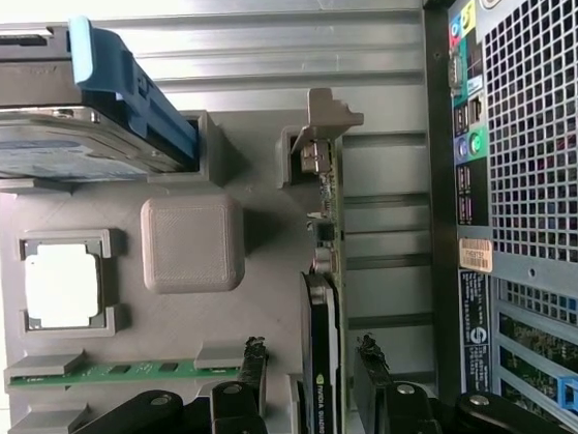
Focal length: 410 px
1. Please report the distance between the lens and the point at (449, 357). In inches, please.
9.9
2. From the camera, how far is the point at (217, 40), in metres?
0.266
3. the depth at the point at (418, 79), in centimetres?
26.7
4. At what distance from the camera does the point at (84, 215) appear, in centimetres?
25.5
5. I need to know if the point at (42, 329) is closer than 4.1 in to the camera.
no
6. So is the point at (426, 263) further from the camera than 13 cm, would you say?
yes
